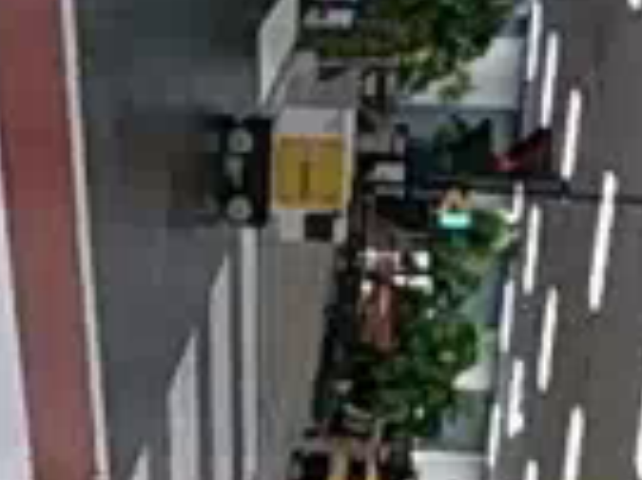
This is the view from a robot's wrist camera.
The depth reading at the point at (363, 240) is 44 feet.
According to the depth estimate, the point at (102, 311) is 12 feet from the camera.
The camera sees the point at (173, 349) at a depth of 16 feet.
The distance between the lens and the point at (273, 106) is 24 feet.
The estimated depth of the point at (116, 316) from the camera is 13 feet.
